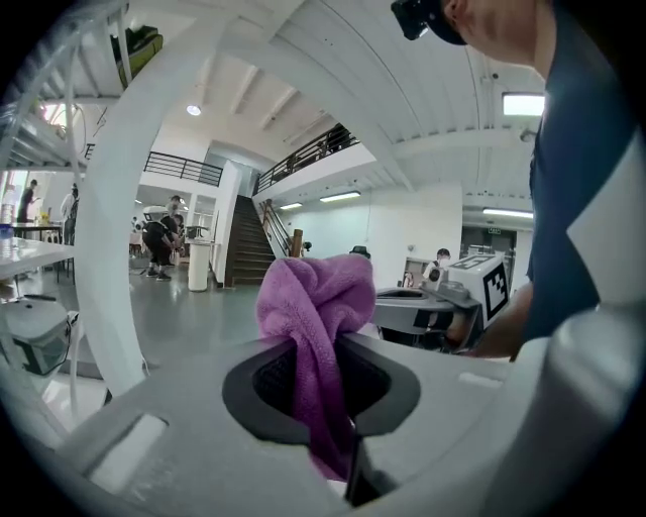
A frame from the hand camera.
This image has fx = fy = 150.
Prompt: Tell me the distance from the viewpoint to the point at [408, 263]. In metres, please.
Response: About 2.70 meters.

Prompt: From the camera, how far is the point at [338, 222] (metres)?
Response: About 4.07 meters.

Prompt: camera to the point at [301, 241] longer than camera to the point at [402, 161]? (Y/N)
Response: Y

